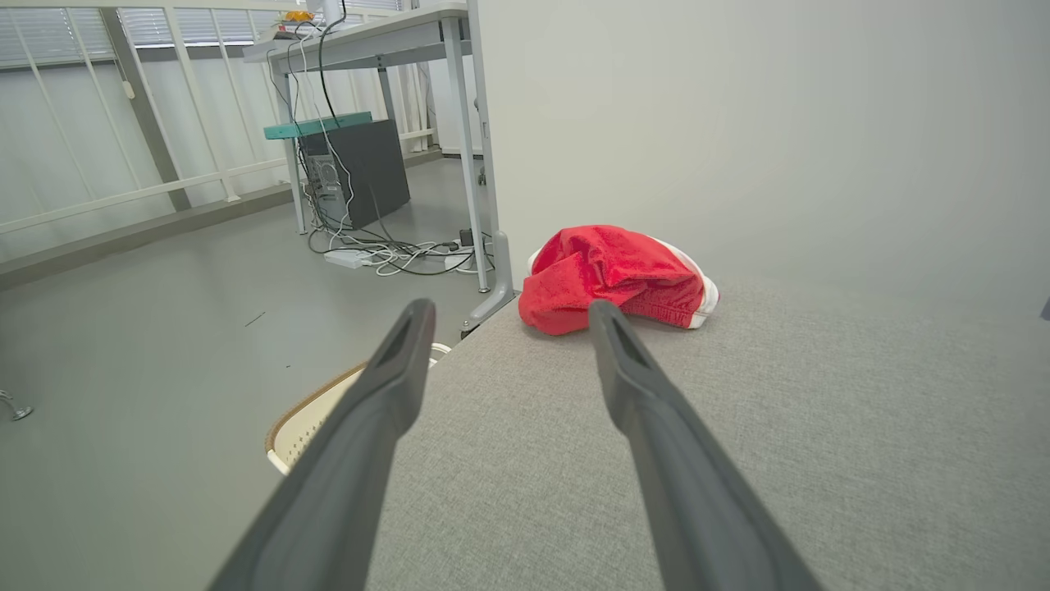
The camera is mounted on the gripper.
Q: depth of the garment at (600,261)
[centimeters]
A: ~33.9cm
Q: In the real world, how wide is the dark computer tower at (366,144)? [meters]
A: ~0.434m
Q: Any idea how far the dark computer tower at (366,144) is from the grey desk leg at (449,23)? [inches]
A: ~39.2in
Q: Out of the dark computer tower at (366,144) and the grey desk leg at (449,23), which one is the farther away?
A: the dark computer tower
